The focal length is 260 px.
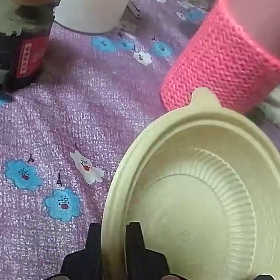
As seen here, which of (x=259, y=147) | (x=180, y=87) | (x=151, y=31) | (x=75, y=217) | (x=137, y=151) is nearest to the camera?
(x=137, y=151)

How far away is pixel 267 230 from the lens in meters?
0.169

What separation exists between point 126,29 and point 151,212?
215 millimetres

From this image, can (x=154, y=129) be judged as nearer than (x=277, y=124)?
Yes

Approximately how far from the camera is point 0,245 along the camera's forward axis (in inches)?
4.68

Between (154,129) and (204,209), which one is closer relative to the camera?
(154,129)

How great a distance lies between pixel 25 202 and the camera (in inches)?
5.44

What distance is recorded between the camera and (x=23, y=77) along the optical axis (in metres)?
0.175

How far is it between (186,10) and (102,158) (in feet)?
1.085

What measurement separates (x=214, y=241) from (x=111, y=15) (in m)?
0.225

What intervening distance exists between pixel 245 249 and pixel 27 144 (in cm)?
16.9

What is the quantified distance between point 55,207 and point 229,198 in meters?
0.122

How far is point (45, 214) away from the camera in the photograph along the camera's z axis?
0.458 feet

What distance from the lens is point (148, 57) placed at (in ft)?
0.885

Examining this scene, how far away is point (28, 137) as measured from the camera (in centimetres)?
16.2

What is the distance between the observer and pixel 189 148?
6.50 inches

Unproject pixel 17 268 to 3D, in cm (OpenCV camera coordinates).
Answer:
(-6.4, 6.8, 11.7)

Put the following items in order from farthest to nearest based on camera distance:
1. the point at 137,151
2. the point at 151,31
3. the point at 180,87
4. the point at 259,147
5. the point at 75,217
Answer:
1. the point at 151,31
2. the point at 180,87
3. the point at 259,147
4. the point at 75,217
5. the point at 137,151

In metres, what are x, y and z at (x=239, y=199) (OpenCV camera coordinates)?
(0.075, 0.042, 0.183)

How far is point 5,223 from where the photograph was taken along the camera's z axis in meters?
0.127

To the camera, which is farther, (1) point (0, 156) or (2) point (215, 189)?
(2) point (215, 189)

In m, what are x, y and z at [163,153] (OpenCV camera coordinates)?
(0.013, 0.008, 0.152)

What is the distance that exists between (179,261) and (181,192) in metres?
0.046
